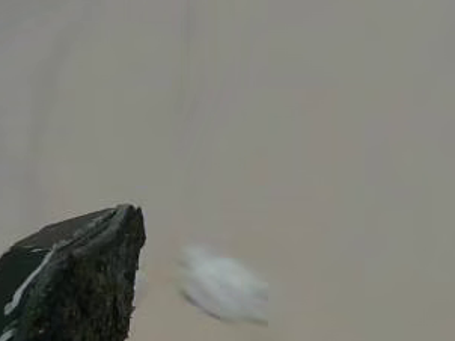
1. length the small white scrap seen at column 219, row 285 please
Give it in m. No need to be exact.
0.06
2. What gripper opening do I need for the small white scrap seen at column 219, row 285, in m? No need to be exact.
0.04
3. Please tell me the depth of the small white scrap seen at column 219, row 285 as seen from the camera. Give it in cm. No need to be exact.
44
